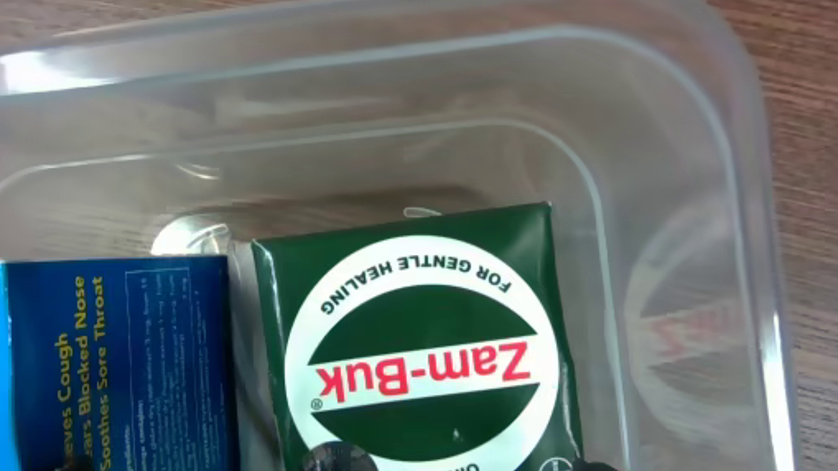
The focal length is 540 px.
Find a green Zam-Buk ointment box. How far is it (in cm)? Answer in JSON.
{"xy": [422, 369], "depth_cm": 10.6}
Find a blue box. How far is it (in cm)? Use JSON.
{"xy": [66, 356], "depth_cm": 8.7}
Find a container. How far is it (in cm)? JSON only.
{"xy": [359, 109], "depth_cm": 16.2}
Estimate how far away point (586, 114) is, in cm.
15.6
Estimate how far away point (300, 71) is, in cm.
16.2
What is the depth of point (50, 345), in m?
0.08
